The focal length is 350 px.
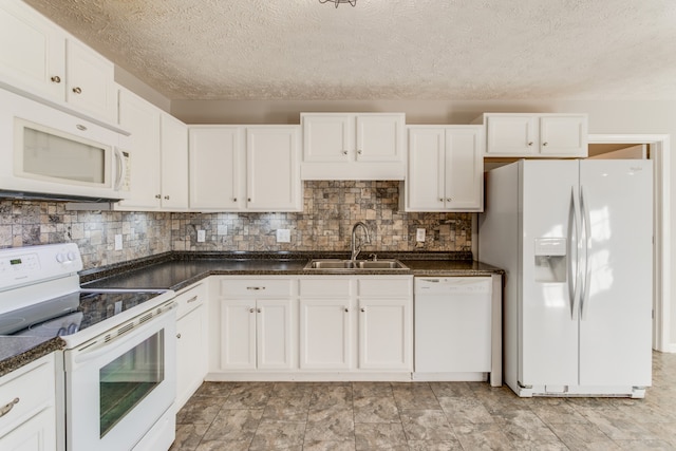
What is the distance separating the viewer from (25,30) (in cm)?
136

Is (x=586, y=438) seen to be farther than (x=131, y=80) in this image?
No

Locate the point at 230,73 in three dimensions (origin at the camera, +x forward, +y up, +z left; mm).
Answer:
(2680, 1177, 829)

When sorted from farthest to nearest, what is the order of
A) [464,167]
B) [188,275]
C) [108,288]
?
1. [464,167]
2. [188,275]
3. [108,288]

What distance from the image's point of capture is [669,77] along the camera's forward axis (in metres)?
2.76

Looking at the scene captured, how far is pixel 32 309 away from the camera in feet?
5.11

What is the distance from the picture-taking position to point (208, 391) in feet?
8.48

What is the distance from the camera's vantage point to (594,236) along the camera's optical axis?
242 cm

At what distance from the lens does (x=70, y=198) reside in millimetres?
1690

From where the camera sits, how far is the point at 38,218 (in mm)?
1882

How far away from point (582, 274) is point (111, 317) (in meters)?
2.82

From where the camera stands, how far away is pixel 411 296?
8.80 ft

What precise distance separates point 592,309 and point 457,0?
86.8 inches

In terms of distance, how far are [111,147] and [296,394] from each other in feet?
6.58

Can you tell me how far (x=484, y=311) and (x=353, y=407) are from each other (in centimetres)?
122

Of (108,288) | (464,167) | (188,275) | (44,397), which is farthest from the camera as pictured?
(464,167)

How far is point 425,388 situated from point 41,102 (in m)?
2.83

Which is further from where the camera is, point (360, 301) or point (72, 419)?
point (360, 301)

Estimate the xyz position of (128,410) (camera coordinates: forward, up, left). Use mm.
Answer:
(1533, -818, 928)

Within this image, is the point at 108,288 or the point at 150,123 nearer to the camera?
the point at 108,288

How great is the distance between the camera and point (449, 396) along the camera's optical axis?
2.52 m

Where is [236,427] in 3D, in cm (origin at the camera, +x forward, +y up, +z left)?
(215, -125, 63)

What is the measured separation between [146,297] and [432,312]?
196 cm
